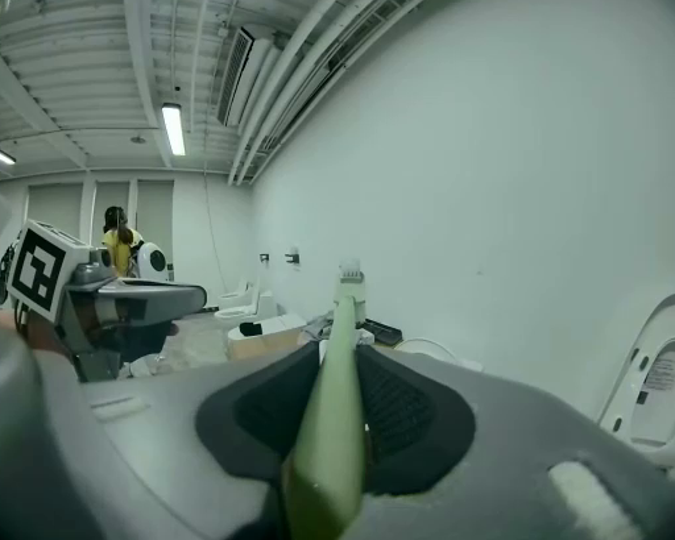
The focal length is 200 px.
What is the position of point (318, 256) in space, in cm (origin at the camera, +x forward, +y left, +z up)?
(165.2, 16.0, 11.4)

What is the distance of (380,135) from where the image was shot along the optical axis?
972 mm

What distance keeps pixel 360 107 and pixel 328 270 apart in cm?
119.6

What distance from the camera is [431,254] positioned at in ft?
2.737

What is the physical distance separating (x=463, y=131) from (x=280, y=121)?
1929 millimetres

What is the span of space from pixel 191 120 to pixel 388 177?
2327mm

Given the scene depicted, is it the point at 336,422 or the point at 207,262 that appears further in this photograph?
the point at 207,262

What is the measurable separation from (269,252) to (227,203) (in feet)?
5.241

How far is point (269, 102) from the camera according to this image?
1.411 metres

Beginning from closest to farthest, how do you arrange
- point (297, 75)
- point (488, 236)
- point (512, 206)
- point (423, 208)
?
point (512, 206), point (488, 236), point (423, 208), point (297, 75)

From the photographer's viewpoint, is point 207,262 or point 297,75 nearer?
point 297,75

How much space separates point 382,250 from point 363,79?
118.3cm

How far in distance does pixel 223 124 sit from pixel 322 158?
1.380 meters

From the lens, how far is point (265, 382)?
0.072 m

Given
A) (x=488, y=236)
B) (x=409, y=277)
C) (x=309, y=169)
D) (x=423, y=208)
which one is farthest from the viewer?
(x=309, y=169)

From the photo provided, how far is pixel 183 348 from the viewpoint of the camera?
212.6 centimetres

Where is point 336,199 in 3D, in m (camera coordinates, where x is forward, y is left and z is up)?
(1.374, 0.005, 0.506)

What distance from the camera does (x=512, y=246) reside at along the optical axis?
55.9 cm

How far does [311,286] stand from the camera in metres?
1.797

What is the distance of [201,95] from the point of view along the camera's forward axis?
4.578 ft

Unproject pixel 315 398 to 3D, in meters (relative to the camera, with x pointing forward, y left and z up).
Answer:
(0.097, 0.011, -0.068)

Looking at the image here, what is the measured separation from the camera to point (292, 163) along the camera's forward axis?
196.3 centimetres

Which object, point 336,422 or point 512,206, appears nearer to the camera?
point 336,422
